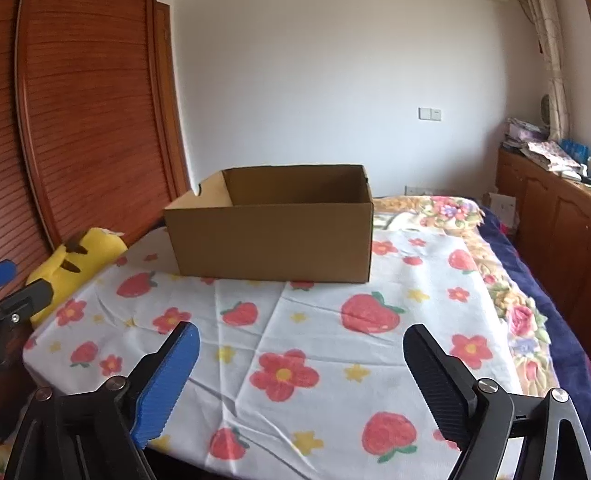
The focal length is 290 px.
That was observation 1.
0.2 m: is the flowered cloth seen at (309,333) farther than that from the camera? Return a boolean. true
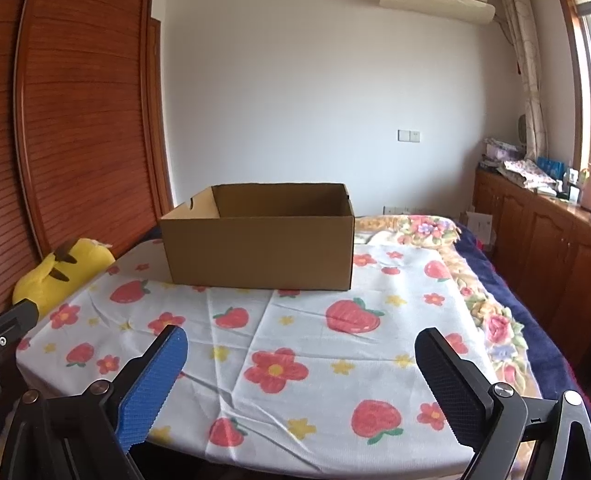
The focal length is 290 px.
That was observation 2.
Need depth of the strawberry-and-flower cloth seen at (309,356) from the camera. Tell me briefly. I'd estimate 0.313 m.
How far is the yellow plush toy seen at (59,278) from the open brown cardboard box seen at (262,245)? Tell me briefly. Best guess: 0.643 m.
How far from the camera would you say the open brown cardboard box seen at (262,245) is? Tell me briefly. It's about 0.419 m away.
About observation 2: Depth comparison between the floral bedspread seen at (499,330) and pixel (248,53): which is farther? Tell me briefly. Pixel (248,53) is further away.
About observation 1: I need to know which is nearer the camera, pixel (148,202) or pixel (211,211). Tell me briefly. The closer one is pixel (211,211).
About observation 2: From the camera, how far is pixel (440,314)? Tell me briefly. Close to 0.365 m.
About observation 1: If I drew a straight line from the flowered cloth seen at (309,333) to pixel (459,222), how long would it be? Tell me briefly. It comes to 1.069 m.
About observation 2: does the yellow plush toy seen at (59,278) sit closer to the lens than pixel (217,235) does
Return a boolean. false
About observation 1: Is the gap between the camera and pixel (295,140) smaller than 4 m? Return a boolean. true
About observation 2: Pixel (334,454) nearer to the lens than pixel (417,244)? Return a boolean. true
